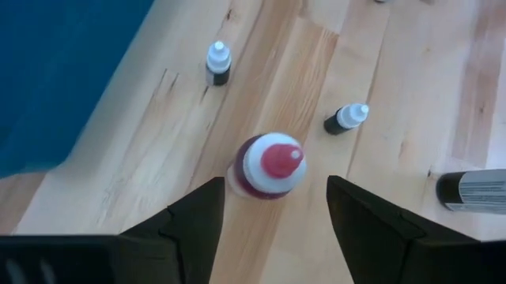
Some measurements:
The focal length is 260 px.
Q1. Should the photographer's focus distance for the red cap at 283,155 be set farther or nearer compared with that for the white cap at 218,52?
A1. Nearer

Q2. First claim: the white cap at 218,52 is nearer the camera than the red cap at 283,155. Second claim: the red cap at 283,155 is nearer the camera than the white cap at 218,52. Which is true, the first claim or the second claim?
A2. The second claim

